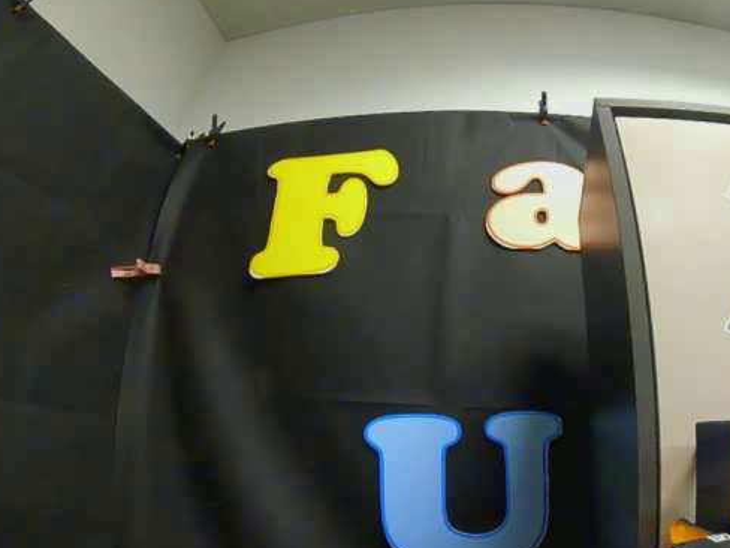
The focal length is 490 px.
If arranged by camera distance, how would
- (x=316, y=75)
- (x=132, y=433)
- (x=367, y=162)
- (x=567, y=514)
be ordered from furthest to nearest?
(x=316, y=75), (x=367, y=162), (x=132, y=433), (x=567, y=514)

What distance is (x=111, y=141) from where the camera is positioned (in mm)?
793

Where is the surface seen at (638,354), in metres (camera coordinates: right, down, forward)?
(0.203, 0.061, 0.310)

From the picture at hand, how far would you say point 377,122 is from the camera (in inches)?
38.44

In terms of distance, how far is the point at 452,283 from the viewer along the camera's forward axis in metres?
0.790

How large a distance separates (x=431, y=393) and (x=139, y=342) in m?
0.532

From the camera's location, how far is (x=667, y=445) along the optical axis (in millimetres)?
271

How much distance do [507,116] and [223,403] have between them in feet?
2.760

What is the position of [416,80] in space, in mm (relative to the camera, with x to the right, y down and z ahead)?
(93, -536, 1070)

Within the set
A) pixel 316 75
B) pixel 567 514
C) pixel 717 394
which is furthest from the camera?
pixel 316 75

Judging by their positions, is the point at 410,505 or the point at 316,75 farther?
the point at 316,75

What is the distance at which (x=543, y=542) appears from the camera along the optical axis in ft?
1.912

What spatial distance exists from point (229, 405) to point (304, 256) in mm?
314

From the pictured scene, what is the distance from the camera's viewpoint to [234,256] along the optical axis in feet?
2.922

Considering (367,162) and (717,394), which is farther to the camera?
(367,162)

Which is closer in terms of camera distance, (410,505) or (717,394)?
(717,394)

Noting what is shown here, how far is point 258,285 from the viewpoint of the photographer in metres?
0.856

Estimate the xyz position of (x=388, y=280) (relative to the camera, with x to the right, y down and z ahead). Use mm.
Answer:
(39, 13, 810)

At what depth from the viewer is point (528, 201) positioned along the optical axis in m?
0.839

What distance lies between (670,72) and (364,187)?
929 mm

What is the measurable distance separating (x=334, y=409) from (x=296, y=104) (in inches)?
31.66

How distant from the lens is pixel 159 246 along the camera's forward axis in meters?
0.894

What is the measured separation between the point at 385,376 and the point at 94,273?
1.800 feet
